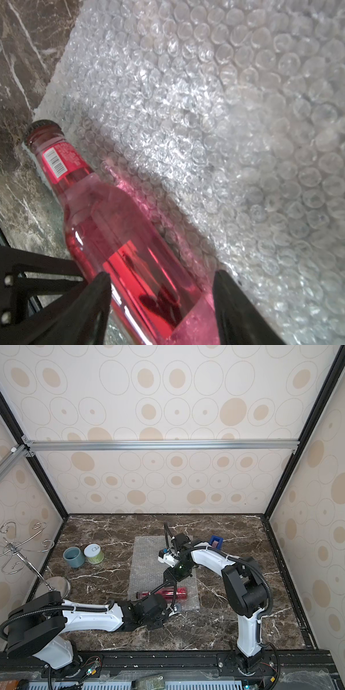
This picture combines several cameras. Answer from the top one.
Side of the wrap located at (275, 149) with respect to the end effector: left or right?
right

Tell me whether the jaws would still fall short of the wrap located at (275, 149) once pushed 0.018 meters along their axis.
yep

